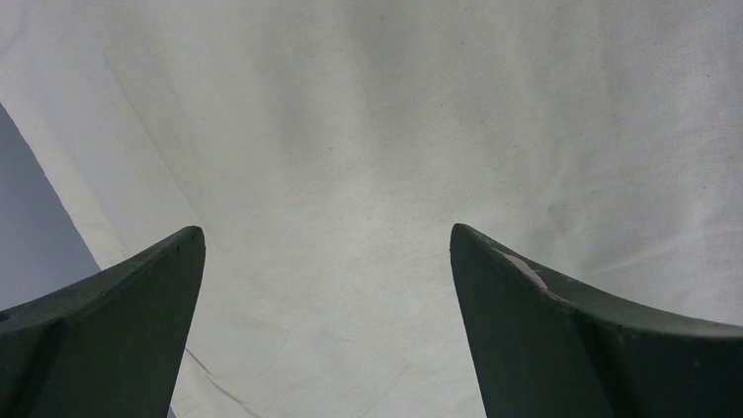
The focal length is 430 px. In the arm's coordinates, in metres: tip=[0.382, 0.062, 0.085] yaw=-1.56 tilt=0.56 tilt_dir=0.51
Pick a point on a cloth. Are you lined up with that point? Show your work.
Cloth: at (322, 99)
Spot straight below the gripper: (366, 167)
Error right in the picture ≈ -0.022 m
Error up in the picture ≈ 0.032 m
Picture right, in the arm's axes = (cos(yaw), sin(yaw)) = (cos(-1.56), sin(-1.56)) = (0.011, -1.000)
Picture up, in the arm's axes = (-sin(yaw), cos(yaw)) = (1.000, 0.011)
Move = error right × picture right + error up × picture up = -0.022 × (0.011, -1.000) + 0.032 × (1.000, 0.011) = (0.032, 0.022) m
New position = tip + move = (0.382, 0.062) + (0.032, 0.022) = (0.414, 0.084) m
Distance to move = √(0.032² + 0.022²) = 0.039 m
Lined up (within 0.02 m)? 0.039 ≥ 0.02, so no
